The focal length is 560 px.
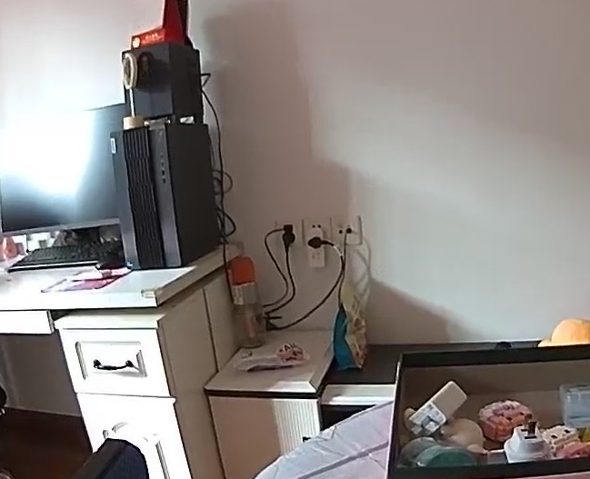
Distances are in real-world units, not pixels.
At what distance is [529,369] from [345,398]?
790 mm

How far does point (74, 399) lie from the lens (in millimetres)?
2012

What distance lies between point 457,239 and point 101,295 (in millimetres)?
962

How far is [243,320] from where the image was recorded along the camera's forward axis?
1.590 meters

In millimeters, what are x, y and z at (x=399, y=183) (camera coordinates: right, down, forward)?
(291, -160, 1554)

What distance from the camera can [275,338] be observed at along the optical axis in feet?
5.312

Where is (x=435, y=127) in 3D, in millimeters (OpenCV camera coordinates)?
(383, -316, 1507)

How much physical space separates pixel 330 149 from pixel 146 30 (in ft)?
2.037

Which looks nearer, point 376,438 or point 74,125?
point 376,438

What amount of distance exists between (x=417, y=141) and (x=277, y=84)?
1.439 ft

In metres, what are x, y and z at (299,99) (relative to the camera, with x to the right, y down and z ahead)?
(0.007, -0.405, 1.590)

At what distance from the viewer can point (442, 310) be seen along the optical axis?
1.575 m

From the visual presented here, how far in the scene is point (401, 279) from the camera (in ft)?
5.226

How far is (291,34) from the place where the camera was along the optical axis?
1.570m

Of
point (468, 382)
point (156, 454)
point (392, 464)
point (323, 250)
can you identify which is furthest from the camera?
point (323, 250)

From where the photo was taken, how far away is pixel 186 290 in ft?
4.499

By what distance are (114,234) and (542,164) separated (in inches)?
50.98

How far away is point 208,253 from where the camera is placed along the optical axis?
155.1 centimetres

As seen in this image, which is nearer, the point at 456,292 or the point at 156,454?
the point at 156,454

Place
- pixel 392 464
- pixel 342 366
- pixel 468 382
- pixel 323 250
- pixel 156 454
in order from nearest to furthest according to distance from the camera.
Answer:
pixel 392 464 < pixel 468 382 < pixel 156 454 < pixel 342 366 < pixel 323 250

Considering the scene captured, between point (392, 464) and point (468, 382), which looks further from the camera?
point (468, 382)

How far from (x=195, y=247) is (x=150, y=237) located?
0.448ft

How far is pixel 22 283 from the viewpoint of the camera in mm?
1490
